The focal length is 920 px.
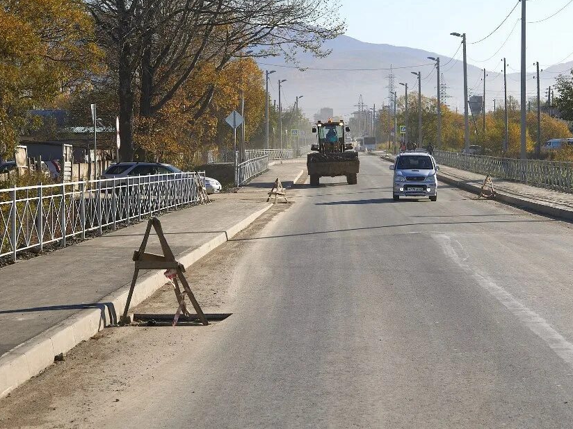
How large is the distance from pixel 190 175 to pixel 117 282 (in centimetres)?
1919

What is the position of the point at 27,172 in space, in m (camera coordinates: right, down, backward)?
(-7.45, -1.21, -26.89)

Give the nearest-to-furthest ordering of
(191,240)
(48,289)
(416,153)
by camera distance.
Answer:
(48,289) → (191,240) → (416,153)

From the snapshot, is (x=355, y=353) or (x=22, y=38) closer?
(x=355, y=353)

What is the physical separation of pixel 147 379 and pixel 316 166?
38039 millimetres

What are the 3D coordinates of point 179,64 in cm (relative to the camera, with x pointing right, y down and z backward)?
(-456, -644, -3967)

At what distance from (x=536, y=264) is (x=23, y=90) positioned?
12394 mm

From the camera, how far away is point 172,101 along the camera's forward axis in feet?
160

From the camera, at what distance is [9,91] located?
18979 mm

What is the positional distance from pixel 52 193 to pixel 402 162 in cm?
1877

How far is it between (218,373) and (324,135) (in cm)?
4050

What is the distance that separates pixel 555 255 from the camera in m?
14.6

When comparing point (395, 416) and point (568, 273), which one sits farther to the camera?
point (568, 273)

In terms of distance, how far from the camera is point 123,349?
25.8ft

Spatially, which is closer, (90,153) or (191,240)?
(191,240)

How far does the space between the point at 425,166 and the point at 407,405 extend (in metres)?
27.9

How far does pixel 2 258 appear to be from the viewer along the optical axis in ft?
45.7

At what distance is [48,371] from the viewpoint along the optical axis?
707 cm

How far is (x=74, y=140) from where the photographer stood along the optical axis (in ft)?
180

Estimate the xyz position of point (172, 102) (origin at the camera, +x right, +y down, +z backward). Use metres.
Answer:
(-6.01, -5.91, -48.83)

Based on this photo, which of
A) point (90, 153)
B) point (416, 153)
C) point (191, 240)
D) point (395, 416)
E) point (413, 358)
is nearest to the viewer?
point (395, 416)

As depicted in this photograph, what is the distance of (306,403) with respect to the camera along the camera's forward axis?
19.1 feet

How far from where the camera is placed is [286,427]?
529 cm
